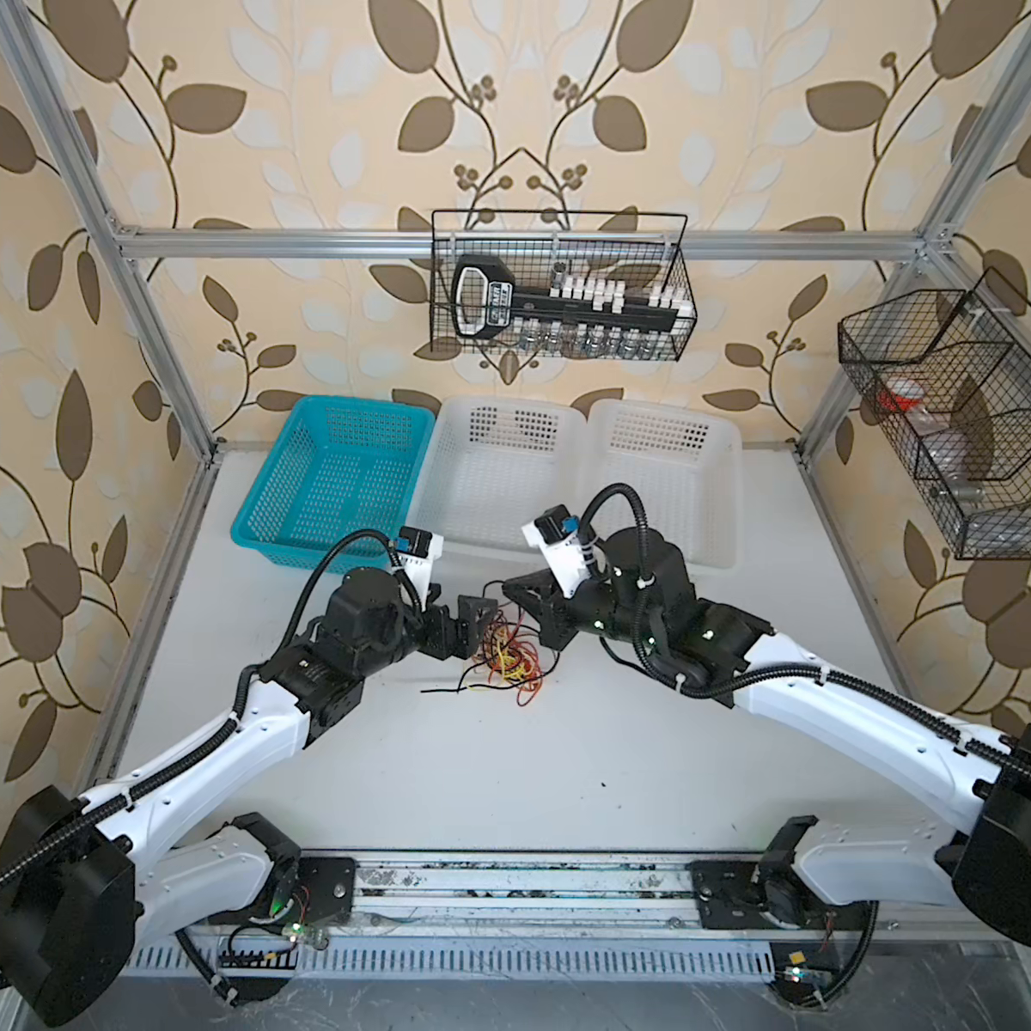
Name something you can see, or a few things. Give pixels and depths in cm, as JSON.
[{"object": "back black wire basket", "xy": [505, 283], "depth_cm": 83.1}, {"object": "black tool with vials", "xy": [584, 314], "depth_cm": 83.8}, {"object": "aluminium frame", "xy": [142, 292], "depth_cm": 99.8}]
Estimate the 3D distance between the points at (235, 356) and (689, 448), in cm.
83.0
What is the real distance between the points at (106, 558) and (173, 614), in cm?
13.3
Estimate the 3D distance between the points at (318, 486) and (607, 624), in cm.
68.9
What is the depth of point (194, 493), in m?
1.223
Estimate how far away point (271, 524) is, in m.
1.065
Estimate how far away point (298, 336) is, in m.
1.072
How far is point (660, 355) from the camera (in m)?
0.901
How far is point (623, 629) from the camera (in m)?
0.606
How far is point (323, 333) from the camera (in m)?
1.075
